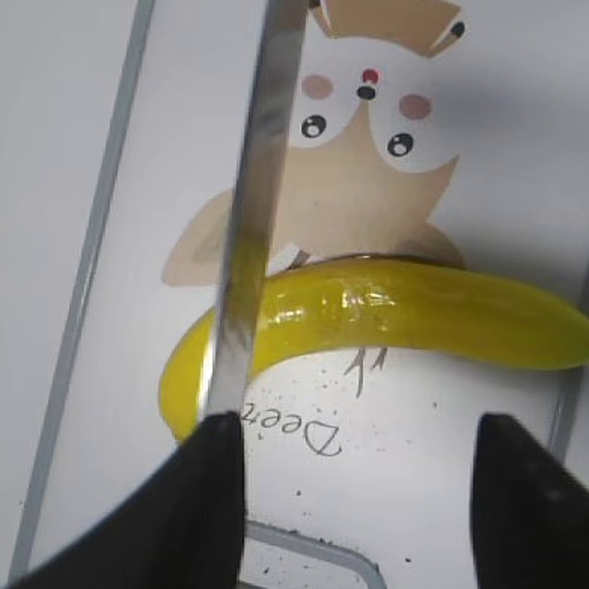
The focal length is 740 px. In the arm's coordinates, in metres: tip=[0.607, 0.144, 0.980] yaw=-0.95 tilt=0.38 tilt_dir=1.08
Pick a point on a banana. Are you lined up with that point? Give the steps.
Banana: at (347, 302)
Going straight down, the gripper lands at: (424, 339)
Gap right in the picture ≈ -0.031 m
Gap up in the picture ≈ 0.015 m
Picture right, in the arm's axes = (cos(yaw), sin(yaw)) = (cos(-0.95), sin(-0.95)) = (0.582, -0.813)
Picture up, in the arm's axes = (-sin(yaw), cos(yaw)) = (0.813, 0.582)
Move = gap right × picture right + gap up × picture up = -0.031 × (0.582, -0.813) + 0.015 × (0.813, 0.582) = (-0.006, 0.034) m
Goal = tip + move = (0.607, 0.144) + (-0.006, 0.034) = (0.601, 0.178) m
Length of the move = √((-0.006)² + 0.034²) = 0.035 m
Lined up (within 0.02 m)? 0.035 ≥ 0.02, so no
